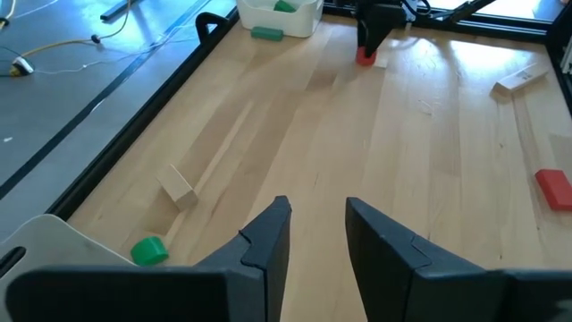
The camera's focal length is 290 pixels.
- the surface at [504, 259] z-depth (mm): 359
- the surface at [413, 265] camera distance (mm): 61
- greater camera distance (the surface at [344, 283], the surface at [72, 103]): surface at [72, 103]
- the surface at [477, 258] compared to the surface at [239, 92], nearer: surface at [477, 258]
- line length the surface at [85, 222] to the surface at [413, 265] (mm): 462
- direct distance the surface at [239, 92]–the surface at [504, 259] (mm): 497
- depth reading for the surface at [85, 222] (mm): 399
- straight-line distance the surface at [344, 283] to the surface at [72, 103] (mm): 2180
